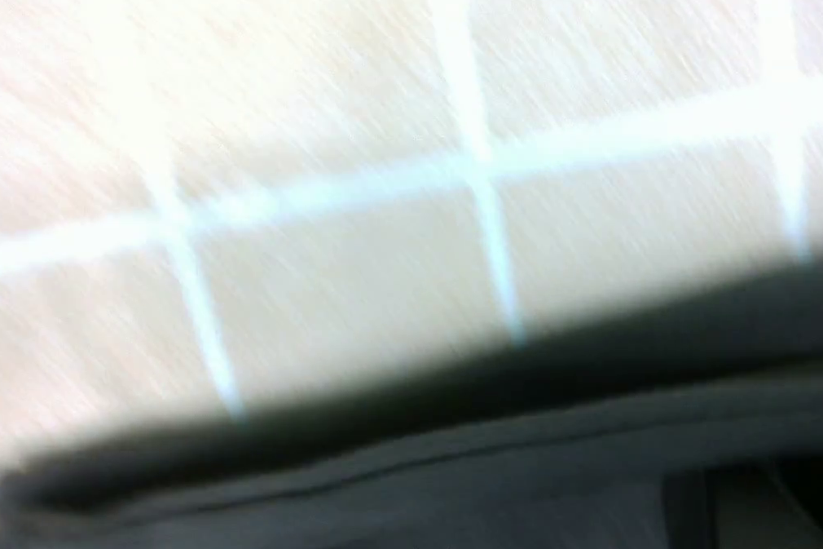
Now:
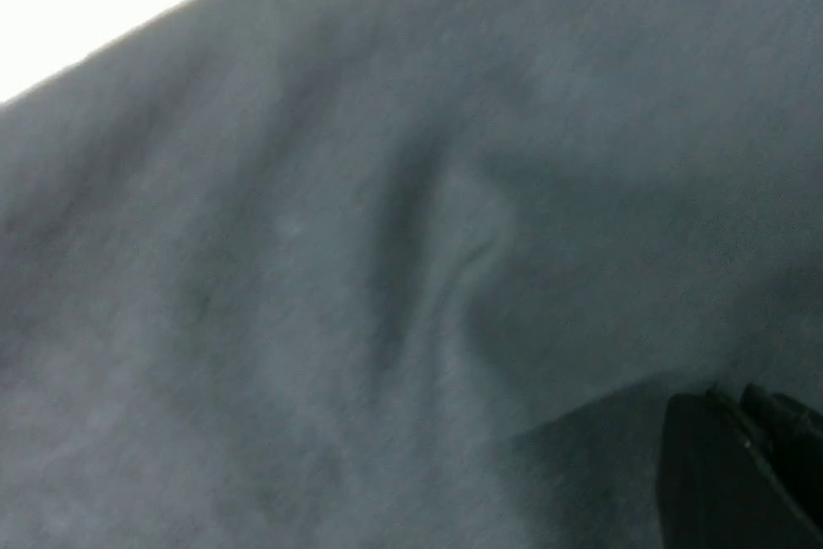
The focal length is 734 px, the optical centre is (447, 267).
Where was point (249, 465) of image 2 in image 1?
out of view
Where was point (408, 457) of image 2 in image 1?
out of view
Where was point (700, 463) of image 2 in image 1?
on the gripper
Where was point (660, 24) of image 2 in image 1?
out of view
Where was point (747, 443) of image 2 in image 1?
on the gripper
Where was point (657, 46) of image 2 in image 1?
out of view
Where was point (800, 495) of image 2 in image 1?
on the gripper
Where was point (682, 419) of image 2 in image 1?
on the gripper
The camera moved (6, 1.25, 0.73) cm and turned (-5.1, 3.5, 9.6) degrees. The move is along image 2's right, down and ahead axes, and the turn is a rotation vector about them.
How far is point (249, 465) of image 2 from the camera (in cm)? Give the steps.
Match in image 1: out of view, so can't triangulate
Depth ≈ 12.6 cm
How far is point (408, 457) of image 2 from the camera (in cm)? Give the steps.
Match in image 1: out of view, so can't triangulate
Depth ≈ 12.6 cm
